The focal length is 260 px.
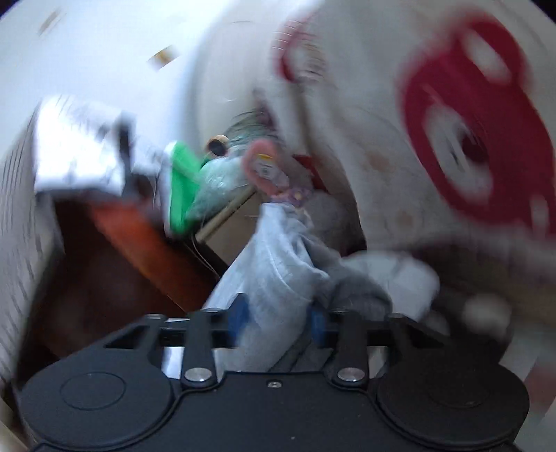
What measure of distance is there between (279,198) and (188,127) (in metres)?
0.660

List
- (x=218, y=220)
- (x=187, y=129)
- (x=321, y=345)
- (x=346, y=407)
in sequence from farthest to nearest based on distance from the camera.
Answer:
1. (x=187, y=129)
2. (x=218, y=220)
3. (x=321, y=345)
4. (x=346, y=407)

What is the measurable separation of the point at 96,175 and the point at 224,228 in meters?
0.466

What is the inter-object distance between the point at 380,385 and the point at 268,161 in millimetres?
577

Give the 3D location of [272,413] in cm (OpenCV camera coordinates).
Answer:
(0.0, 3.6, 4.4)

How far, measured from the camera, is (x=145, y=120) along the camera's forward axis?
88.5 centimetres

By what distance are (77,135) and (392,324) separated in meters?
0.445

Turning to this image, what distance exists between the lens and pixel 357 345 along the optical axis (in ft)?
0.228

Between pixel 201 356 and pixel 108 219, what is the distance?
0.528 metres

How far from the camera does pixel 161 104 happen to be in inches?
35.33

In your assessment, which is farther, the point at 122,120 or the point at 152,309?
the point at 152,309

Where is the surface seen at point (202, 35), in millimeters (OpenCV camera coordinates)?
(-334, -961, 873)

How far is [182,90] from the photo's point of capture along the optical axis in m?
0.916

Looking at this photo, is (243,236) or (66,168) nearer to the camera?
(66,168)

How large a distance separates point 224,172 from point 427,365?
0.736 metres

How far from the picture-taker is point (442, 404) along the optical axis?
0.038 m

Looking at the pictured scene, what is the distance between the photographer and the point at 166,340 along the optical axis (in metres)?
0.082

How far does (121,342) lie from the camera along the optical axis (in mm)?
69

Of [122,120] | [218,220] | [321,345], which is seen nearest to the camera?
[321,345]

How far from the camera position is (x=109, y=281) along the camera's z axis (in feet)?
1.507

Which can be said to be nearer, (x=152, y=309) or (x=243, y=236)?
(x=152, y=309)

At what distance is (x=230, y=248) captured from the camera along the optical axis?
2.460 ft

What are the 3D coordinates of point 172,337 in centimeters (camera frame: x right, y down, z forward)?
(-3.7, 3.5, 8.3)
